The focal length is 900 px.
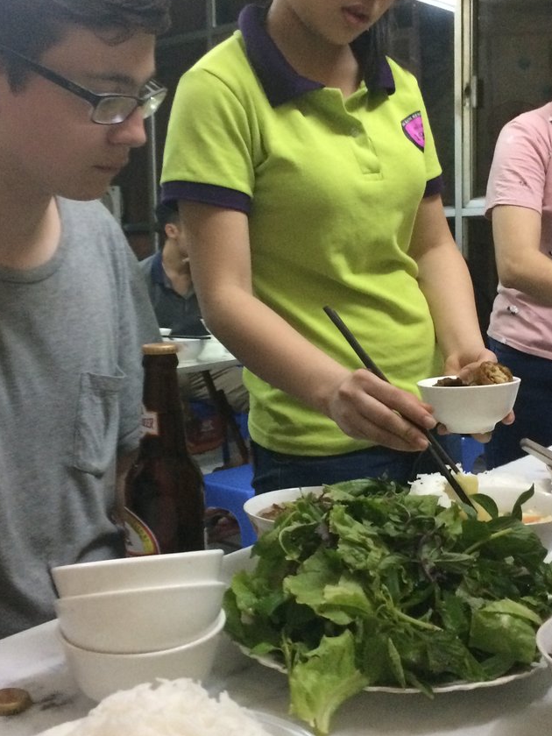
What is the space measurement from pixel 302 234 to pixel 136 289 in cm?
29

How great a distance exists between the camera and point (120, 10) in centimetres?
111

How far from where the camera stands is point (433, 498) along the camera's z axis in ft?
3.10

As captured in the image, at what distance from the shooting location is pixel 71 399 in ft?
4.14

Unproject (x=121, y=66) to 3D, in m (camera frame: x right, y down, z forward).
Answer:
(-0.20, -0.39, 1.13)

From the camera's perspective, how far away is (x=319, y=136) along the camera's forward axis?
4.54ft

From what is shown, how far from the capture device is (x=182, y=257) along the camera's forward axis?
4.43 meters

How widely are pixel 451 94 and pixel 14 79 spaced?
3956 millimetres

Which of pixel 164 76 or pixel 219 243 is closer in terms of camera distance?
pixel 219 243

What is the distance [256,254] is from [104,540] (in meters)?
0.49

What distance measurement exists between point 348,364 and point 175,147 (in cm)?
44

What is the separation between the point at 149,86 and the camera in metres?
1.19

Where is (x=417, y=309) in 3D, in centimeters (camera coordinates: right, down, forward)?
(24, -10, 151)

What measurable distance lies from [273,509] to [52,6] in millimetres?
678

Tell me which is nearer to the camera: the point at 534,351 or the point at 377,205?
the point at 377,205

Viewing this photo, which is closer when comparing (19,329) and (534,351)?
(19,329)

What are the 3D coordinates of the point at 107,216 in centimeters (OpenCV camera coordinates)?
(-28, -25, 146)

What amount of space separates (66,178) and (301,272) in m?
0.41

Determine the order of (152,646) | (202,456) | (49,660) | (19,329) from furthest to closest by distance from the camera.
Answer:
1. (202,456)
2. (19,329)
3. (49,660)
4. (152,646)

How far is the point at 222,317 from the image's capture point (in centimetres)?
130

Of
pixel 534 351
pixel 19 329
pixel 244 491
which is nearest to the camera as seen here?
pixel 19 329

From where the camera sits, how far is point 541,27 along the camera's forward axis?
4.33 metres

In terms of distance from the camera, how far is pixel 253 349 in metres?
1.27
